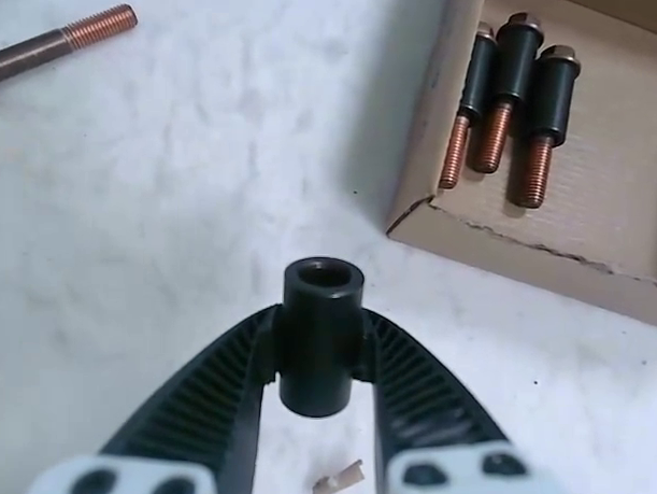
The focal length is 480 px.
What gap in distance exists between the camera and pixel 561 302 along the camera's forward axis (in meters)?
0.203

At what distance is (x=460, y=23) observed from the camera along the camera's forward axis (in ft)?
0.608

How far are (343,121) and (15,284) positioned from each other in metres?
0.142

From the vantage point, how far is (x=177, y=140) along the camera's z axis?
0.657 ft

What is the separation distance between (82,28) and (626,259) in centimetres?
24.8

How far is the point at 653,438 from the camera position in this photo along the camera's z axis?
194mm

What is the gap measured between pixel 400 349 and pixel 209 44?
16.5 centimetres

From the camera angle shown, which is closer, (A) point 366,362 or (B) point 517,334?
(A) point 366,362

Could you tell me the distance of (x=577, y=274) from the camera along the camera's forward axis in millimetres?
174

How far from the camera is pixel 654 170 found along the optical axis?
225 millimetres

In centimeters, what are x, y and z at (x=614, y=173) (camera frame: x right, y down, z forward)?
(13.2, -3.4, 22.2)

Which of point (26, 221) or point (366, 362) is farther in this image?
point (26, 221)

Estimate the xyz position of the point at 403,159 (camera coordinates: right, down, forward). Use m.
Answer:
(0.033, -0.038, 0.210)

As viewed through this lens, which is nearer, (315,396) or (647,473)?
(315,396)

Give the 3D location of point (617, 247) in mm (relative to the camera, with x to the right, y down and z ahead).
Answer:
(128, 0, 212)

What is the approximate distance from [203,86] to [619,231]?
0.633 ft

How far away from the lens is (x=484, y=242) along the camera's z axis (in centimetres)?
17.2

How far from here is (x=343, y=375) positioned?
0.124m

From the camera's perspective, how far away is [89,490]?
0.226 feet

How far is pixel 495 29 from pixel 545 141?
6.7cm

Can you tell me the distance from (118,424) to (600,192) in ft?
0.722
